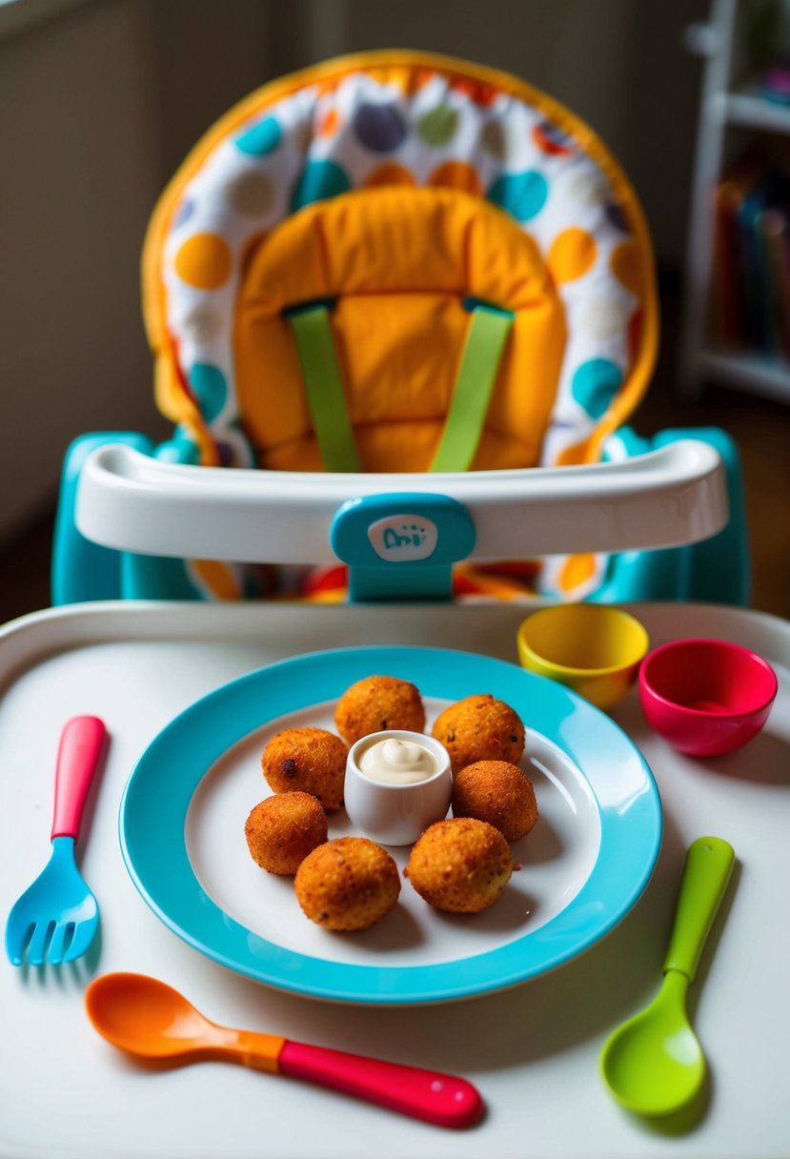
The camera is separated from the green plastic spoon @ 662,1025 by 73.1 centimetres.
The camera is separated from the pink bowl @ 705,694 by 90.0 centimetres.
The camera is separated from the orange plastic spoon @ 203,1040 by 72.6 centimetres.
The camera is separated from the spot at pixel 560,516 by 86.9 centimetres.
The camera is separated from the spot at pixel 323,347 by 109.9 centimetres.
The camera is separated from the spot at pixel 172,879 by 78.3 centimetres.
